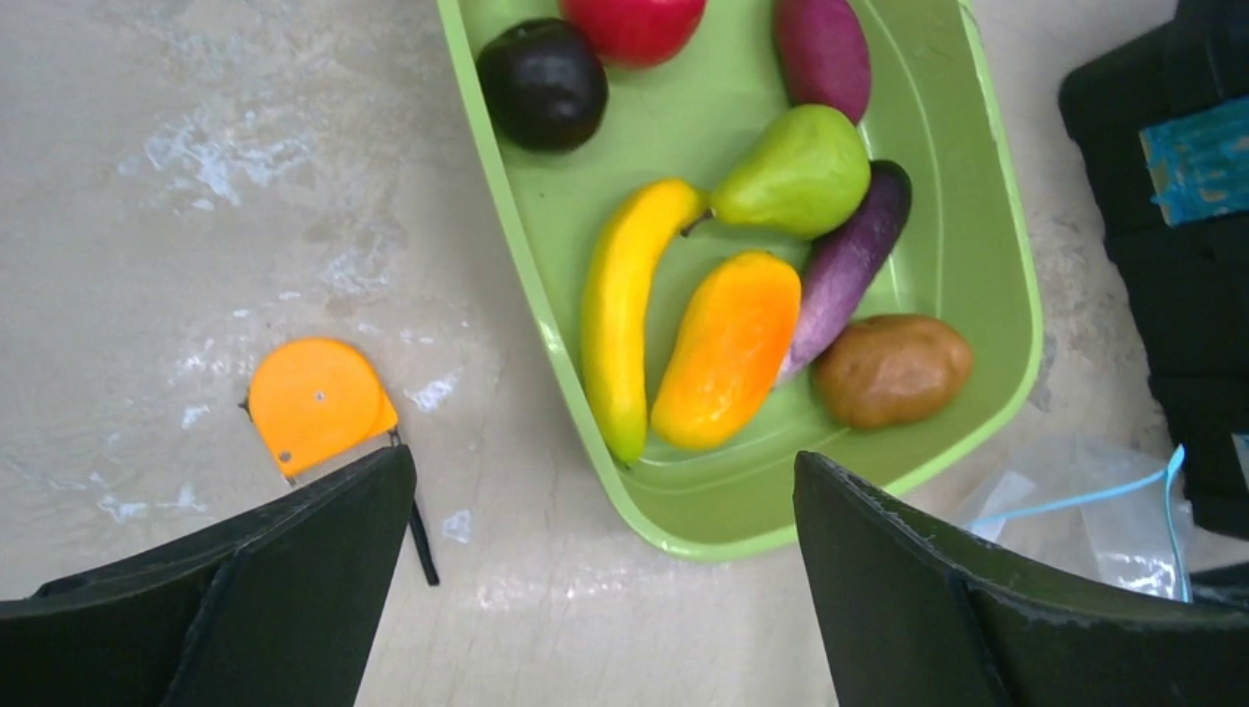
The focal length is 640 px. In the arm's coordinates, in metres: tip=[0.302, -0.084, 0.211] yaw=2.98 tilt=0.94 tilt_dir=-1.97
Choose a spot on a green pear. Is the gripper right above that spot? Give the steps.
Green pear: pixel (791, 190)
Where the gripper would land: (498, 424)
Gap right in the picture ≈ 0.137 m
Gap up in the picture ≈ 0.122 m
Picture right, in the arm's axes = (cos(yaw), sin(yaw)) = (cos(2.98), sin(2.98)) = (-0.987, 0.161)
Picture up, in the arm's axes = (-sin(yaw), cos(yaw)) = (-0.161, -0.987)
Move = gap right × picture right + gap up × picture up = 0.137 × (-0.987, 0.161) + 0.122 × (-0.161, -0.987) = (-0.155, -0.098) m
New position = tip + move = (0.302, -0.084) + (-0.155, -0.098) = (0.147, -0.182) m
Distance to move = √((-0.155)² + (-0.098)²) = 0.183 m
Lined up (within 0.02 m)? 0.183 ≥ 0.02, so no
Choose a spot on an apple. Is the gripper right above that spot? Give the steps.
Apple: pixel (639, 30)
Where the gripper would land: (498, 424)
Gap right in the picture ≈ 0.056 m
Gap up in the picture ≈ 0.193 m
Picture right, in the arm's axes = (cos(yaw), sin(yaw)) = (cos(2.98), sin(2.98)) = (-0.987, 0.161)
Picture up, in the arm's axes = (-sin(yaw), cos(yaw)) = (-0.161, -0.987)
Move = gap right × picture right + gap up × picture up = 0.056 × (-0.987, 0.161) + 0.193 × (-0.161, -0.987) = (-0.086, -0.181) m
New position = tip + move = (0.302, -0.084) + (-0.086, -0.181) = (0.216, -0.265) m
Distance to move = √((-0.086)² + (-0.181)²) = 0.200 m
Lined up (within 0.02 m)? 0.200 ≥ 0.02, so no
